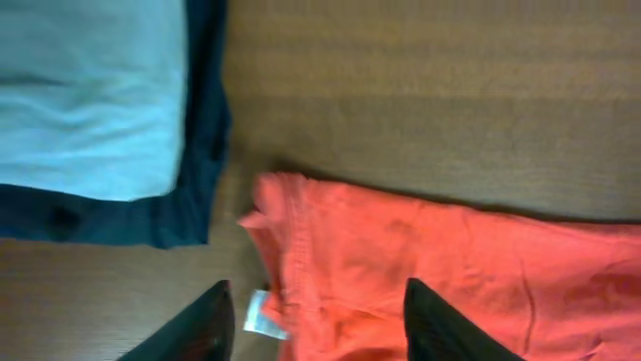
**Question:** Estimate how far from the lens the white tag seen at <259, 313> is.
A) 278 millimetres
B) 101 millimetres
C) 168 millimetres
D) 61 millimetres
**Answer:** A

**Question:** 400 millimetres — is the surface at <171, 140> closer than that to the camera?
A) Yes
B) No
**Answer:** A

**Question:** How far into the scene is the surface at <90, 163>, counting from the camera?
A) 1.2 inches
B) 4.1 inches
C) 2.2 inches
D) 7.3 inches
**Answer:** D

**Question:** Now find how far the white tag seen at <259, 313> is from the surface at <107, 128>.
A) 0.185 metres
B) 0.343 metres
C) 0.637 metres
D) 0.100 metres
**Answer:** A

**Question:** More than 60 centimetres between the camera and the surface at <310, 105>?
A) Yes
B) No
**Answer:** B

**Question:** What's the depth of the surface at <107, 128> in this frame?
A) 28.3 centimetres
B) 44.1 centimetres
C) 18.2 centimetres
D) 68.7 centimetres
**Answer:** C

